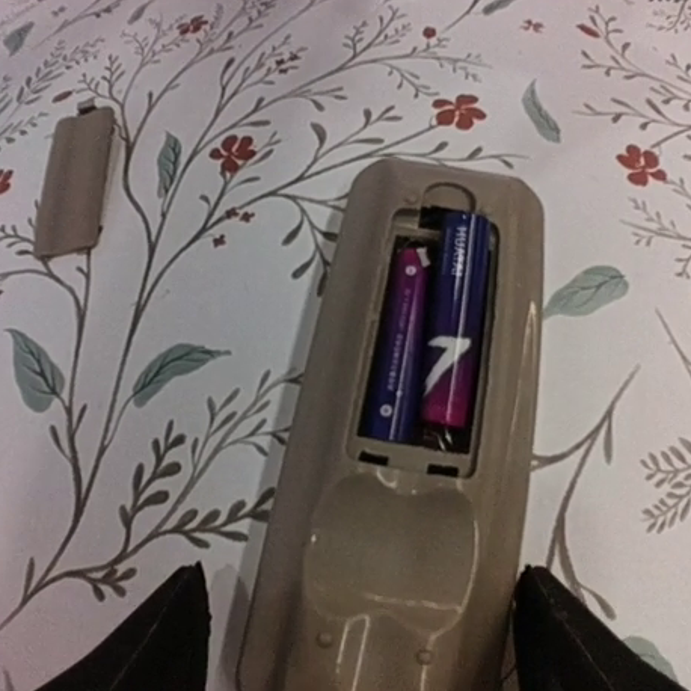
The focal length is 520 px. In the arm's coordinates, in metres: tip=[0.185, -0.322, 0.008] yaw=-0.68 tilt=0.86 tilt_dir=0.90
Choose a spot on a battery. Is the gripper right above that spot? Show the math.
Battery: at (390, 417)
Spot straight below the gripper: (362, 594)
Error right in the image ≈ 0.006 m
Error up in the image ≈ 0.033 m
Image right, in the arm's axes = (cos(yaw), sin(yaw)) = (cos(-0.68), sin(-0.68)) = (0.778, -0.629)
Image up, in the arm's axes = (-sin(yaw), cos(yaw)) = (0.629, 0.778)
Move = error right × image right + error up × image up = 0.006 × (0.778, -0.629) + 0.033 × (0.629, 0.778) = (0.025, 0.022) m
Goal = tip + move = (0.185, -0.322) + (0.025, 0.022) = (0.210, -0.300) m
Distance to move = √(0.025² + 0.022²) = 0.033 m
Lined up (within 0.02 m)? 0.033 ≥ 0.02, so no
